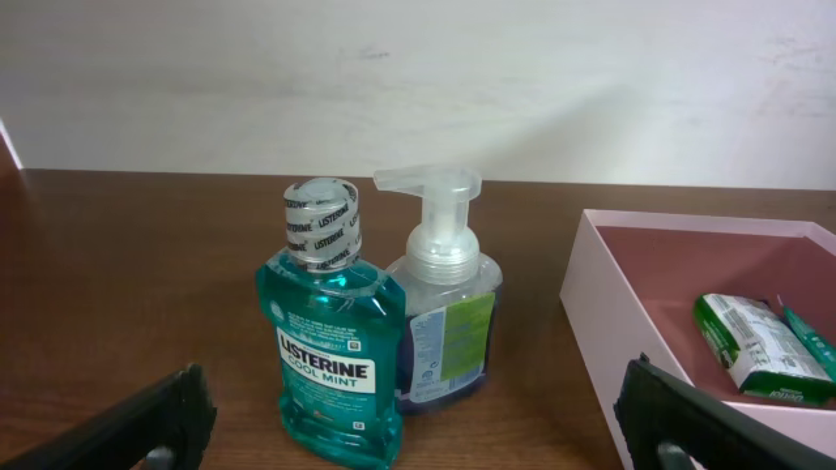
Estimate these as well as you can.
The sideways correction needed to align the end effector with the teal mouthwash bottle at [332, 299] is 0.04 m left.
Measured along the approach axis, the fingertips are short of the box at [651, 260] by 0.25 m.
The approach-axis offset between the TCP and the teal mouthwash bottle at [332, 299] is 0.08 m.
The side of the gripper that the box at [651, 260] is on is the right.
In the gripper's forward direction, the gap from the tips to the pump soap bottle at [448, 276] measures 0.13 m.
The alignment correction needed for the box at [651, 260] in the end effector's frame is 0.20 m right and 0.11 m down.
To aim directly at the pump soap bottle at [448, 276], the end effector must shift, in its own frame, down.
